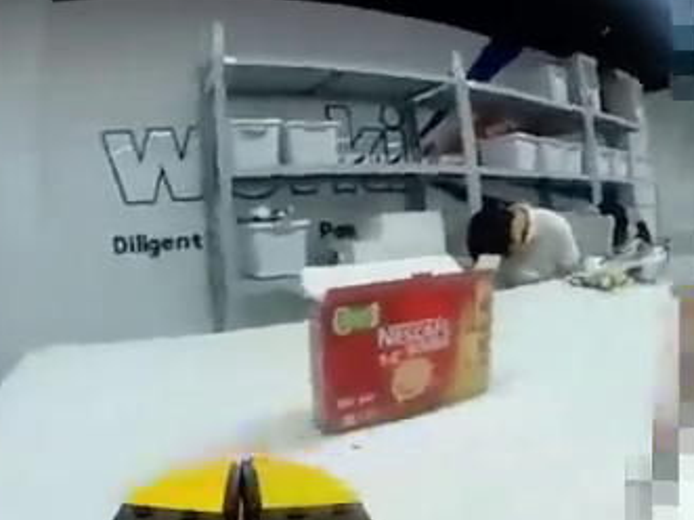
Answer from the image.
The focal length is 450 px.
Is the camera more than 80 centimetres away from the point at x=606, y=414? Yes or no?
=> No.
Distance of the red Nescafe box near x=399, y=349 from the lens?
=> 48.4 centimetres.
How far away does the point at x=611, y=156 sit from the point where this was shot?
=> 332.0 centimetres.
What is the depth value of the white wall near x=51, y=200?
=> 202.6 centimetres.
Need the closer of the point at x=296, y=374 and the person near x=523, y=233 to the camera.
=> The point at x=296, y=374.
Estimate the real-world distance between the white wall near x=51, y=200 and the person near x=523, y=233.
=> 240.0 centimetres.
